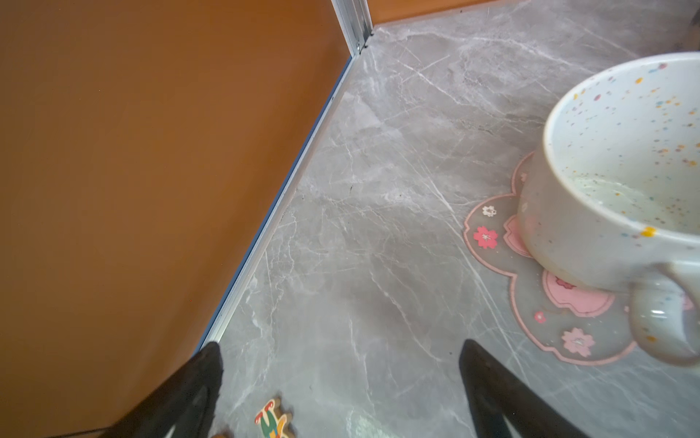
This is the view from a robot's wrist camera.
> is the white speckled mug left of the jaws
no
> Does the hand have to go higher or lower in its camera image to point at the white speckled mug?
up
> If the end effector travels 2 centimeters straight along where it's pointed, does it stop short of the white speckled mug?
yes
